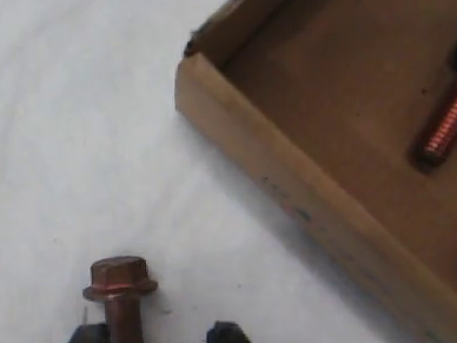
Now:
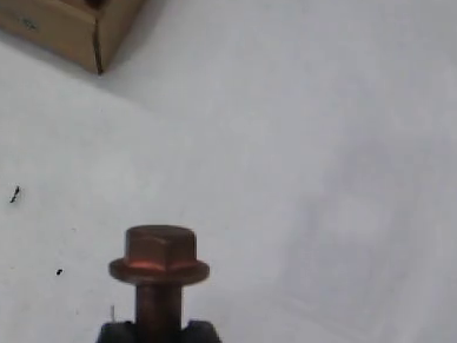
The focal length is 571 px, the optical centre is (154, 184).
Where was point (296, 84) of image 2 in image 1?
out of view
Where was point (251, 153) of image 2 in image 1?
out of view
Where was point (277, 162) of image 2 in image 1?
out of view
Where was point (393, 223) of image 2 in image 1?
out of view
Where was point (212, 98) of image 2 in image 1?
out of view
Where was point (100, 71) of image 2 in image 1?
out of view
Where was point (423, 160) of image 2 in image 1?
out of view
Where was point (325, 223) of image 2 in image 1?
out of view
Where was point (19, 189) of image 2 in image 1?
out of view
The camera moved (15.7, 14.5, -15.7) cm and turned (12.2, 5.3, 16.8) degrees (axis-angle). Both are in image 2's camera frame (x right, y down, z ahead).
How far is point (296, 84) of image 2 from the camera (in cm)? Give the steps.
Match in image 1: out of view, so can't triangulate
Estimated depth ≈ 31.7 cm
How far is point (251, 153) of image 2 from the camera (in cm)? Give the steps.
Match in image 1: out of view, so can't triangulate
Estimated depth ≈ 30.6 cm
